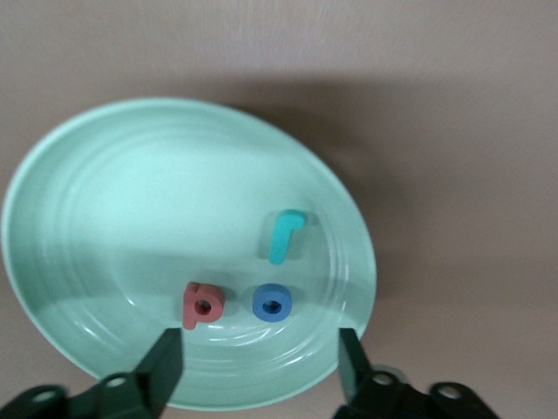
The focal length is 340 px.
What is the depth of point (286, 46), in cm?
15.9
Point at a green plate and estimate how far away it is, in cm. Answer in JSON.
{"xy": [105, 192], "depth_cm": 18.3}
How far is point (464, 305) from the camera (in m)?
0.21
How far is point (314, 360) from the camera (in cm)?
21.2
